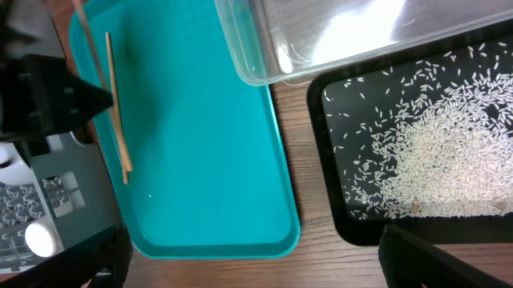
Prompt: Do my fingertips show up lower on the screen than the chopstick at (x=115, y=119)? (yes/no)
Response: Yes.

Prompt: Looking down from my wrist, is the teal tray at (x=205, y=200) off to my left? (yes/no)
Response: Yes

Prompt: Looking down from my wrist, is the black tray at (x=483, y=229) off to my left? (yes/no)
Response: No

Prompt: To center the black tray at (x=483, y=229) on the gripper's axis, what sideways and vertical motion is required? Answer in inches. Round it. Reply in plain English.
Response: It's 9 inches to the right and 4 inches down.

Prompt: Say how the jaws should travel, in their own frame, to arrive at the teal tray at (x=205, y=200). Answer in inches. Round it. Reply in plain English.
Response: In the gripper frame, the offset from the fingertips to the teal tray at (x=205, y=200) is 3 inches to the left, 7 inches down and 10 inches forward.

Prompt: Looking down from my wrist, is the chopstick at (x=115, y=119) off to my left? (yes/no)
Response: Yes

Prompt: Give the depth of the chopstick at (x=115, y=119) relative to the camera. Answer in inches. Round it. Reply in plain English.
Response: 16 inches, roughly.

